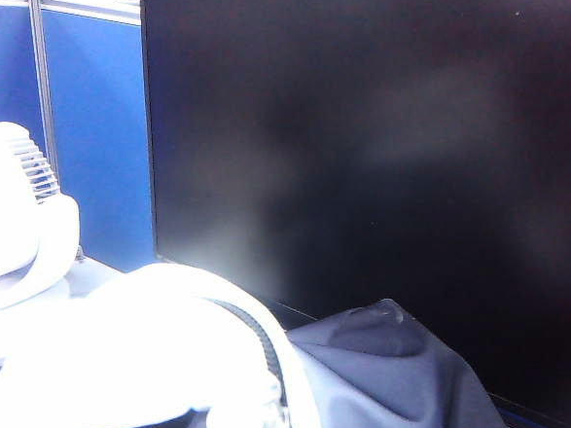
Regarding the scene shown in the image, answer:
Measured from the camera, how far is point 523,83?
0.295 m

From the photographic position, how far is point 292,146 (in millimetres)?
396

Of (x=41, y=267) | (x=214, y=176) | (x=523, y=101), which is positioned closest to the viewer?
(x=523, y=101)

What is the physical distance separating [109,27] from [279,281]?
0.470 meters

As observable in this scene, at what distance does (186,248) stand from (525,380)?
1.185 ft

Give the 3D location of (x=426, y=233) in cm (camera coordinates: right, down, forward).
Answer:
(11.6, 1.6, 36.6)

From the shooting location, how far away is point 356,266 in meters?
0.411

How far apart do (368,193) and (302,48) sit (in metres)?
0.131

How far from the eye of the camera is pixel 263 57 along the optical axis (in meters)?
0.378

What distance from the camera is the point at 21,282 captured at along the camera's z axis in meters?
0.567

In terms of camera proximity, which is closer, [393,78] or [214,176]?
[393,78]

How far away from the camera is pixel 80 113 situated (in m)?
0.743

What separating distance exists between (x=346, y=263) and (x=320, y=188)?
76 millimetres

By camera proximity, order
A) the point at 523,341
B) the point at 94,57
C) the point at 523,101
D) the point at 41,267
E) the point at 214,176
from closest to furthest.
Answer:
the point at 523,101 → the point at 523,341 → the point at 214,176 → the point at 41,267 → the point at 94,57

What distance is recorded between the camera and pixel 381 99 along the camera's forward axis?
343 mm

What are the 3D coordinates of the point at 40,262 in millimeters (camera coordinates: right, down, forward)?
(-313, 62, 565)

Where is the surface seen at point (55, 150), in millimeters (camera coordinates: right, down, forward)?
(-418, -116, 807)

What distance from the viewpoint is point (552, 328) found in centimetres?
34.5

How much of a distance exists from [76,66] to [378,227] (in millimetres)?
583

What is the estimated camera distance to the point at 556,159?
0.988 ft

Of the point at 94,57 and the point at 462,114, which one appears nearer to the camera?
the point at 462,114

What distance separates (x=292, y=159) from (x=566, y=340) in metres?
0.264
